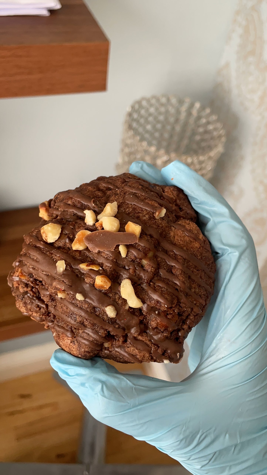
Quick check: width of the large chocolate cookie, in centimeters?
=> 10.1 cm
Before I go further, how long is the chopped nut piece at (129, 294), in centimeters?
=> 1.5 cm
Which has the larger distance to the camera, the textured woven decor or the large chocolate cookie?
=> the textured woven decor
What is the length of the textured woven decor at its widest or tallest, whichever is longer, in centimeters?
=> 9.5 cm
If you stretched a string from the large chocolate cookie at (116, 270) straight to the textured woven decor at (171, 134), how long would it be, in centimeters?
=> 24.1 cm
